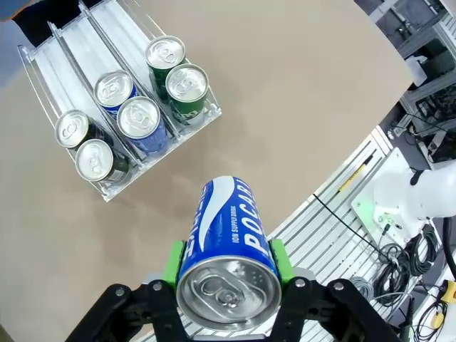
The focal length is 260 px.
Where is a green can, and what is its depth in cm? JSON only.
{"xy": [187, 82], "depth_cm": 29.3}
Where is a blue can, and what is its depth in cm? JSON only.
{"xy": [115, 87], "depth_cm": 27.9}
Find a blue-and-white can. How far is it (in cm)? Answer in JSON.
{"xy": [229, 284], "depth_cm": 10.8}
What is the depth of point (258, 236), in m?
0.127
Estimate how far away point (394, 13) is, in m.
1.698
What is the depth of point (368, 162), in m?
0.640
